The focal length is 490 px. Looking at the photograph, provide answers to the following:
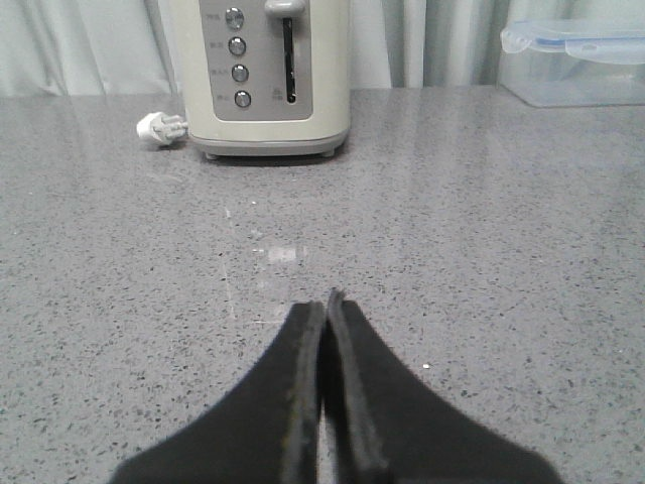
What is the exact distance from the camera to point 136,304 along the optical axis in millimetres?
283

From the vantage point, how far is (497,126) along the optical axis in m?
0.526

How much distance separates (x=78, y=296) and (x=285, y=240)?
0.428 ft

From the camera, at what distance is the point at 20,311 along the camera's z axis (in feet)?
0.919

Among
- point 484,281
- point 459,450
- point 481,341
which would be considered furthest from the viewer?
point 484,281

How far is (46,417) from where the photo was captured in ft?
0.712

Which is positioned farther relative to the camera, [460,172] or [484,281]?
[460,172]

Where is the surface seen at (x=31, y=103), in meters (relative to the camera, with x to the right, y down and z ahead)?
(-0.372, -0.148, 0.636)

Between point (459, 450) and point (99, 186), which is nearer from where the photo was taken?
point (459, 450)

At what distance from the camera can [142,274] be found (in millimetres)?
308

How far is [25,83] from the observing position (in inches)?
25.87

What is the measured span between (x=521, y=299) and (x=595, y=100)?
15.58 inches

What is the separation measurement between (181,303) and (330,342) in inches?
7.76

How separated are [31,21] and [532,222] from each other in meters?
0.629

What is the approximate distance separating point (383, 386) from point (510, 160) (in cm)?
41.1

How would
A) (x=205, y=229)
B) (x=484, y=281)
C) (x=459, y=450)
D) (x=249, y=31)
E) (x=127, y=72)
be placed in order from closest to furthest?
1. (x=459, y=450)
2. (x=484, y=281)
3. (x=205, y=229)
4. (x=249, y=31)
5. (x=127, y=72)

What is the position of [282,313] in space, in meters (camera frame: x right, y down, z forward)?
(-0.023, 0.052, 0.274)

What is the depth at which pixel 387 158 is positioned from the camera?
459 millimetres

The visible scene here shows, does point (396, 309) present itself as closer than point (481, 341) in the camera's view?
No

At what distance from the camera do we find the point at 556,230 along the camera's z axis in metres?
0.343

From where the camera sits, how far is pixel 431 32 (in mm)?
657

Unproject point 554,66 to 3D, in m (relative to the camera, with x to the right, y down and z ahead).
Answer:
(0.254, -0.169, 0.547)

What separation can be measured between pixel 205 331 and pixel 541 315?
0.181 meters
